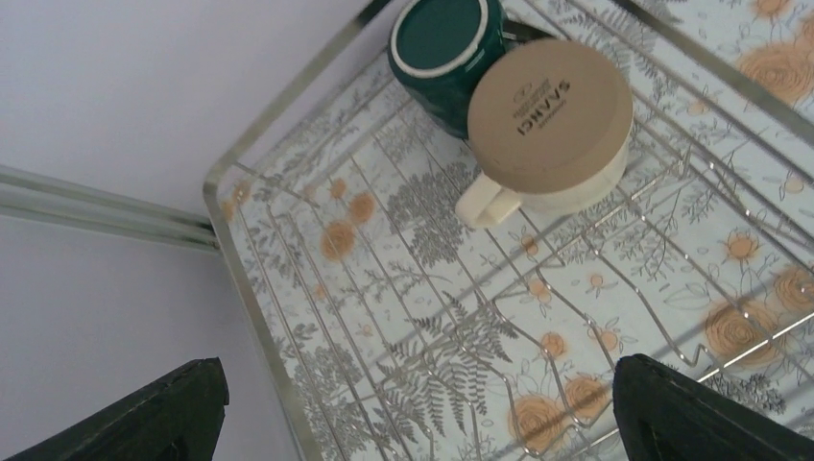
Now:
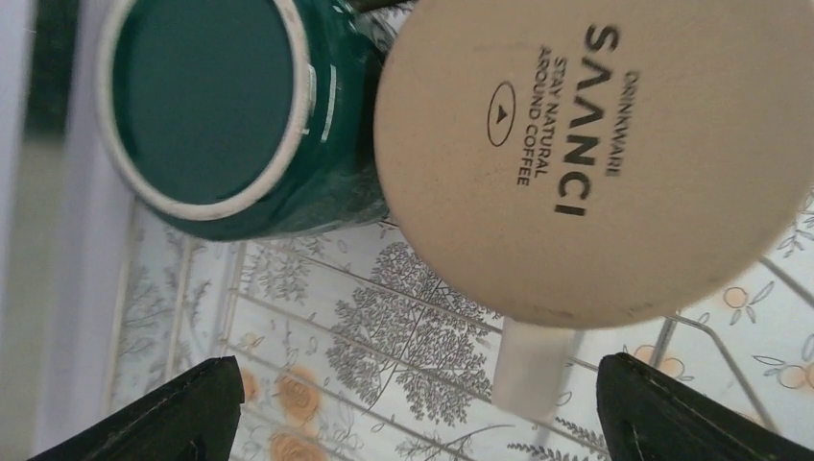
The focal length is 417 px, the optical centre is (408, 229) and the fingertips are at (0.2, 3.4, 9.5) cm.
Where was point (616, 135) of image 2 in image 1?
[548, 116]
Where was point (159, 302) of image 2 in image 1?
[326, 123]
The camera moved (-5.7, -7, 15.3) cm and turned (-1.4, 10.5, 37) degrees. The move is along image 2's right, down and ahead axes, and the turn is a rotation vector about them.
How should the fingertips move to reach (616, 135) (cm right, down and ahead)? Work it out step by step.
In image 1: (548, 116)
Lens distortion: small
Without the rotation = (548, 116) rotated by (1.4, -10.5, -37) degrees = (377, 72)
Shift in x = 377 - 616 = -239 px
Pixels from centre = 377 - 408 = -31 px
Depth = (focal length · move right - pixels from centre · move ahead) / shift = (417 · (-5.7) - (-31) · 15.3) / (-239) = (-2376.9 - (-474.3)) / (-239) = -1902.6 / (-239) = 8.0 cm
Right of the camera = (x - centre x) · depth / focal length = (616 - 408) · 8.0 / 417 = 4.0 cm
Down from the camera = (y - centre y) · depth / focal length = (135 - 229) · 8.0 / 417 = -1.8 cm
Offset = (right, down, depth) - fingertips = (4.0, -1.8, 8.0) - (0.2, 3.4, 9.5) = (3.8, -5.2, -1.5) cm
Between the fingers? no
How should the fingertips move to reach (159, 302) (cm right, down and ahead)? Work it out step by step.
In image 1: (326, 123)
Lens distortion: small
Without the rotation = (326, 123) rotated by (1.4, -10.5, -37) degrees = (192, 206)
Shift in y = 206 - 302 = -96 px
Pixels from centre = 206 - 229 = -23 px
Depth = (focal length · move down - pixels from centre · move ahead) / shift = (417 · (-7) - (-23) · 15.3) / (-96) = (-2919 - (-351.9)) / (-96) = -2567.1 / (-96) = 26.7 cm
Right of the camera ≈ -16.1 cm
Down from the camera ≈ 4.7 cm
Offset = (right, down, depth) - fingertips = (-16.1, 4.7, 26.7) - (0.2, 3.4, 9.5) = (-16.3, 1.3, 17.2) cm
Between the fingers? no
